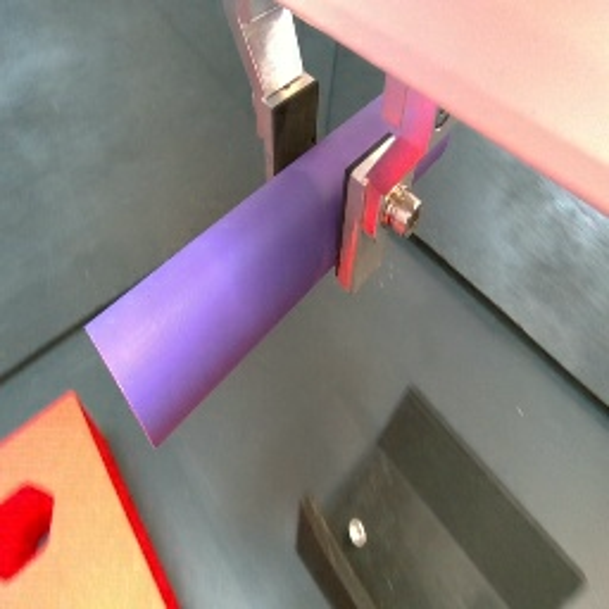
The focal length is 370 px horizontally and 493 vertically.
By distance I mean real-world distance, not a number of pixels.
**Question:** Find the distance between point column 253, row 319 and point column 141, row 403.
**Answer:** roughly 3.6 centimeters

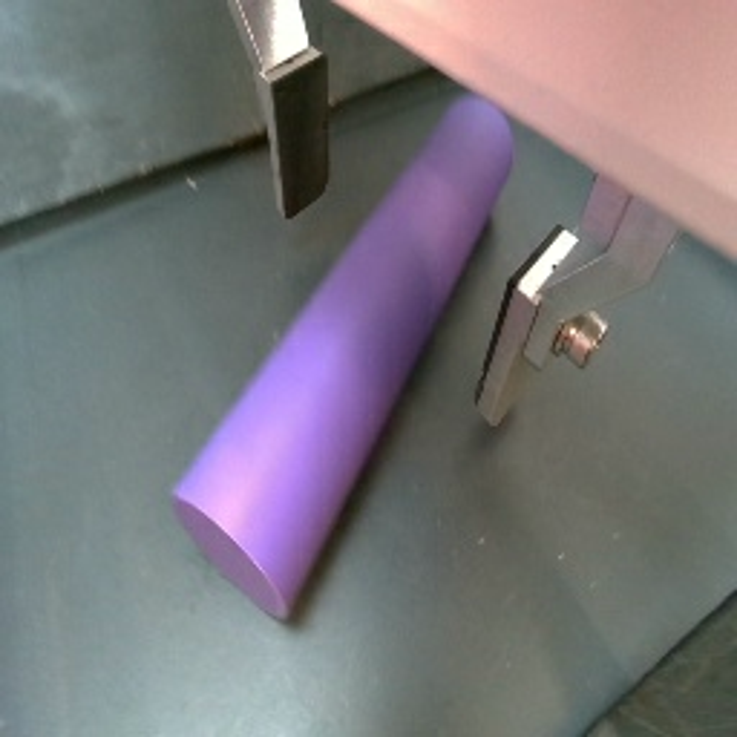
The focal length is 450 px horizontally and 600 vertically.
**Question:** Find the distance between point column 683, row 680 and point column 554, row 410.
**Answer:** roughly 6.5 centimeters

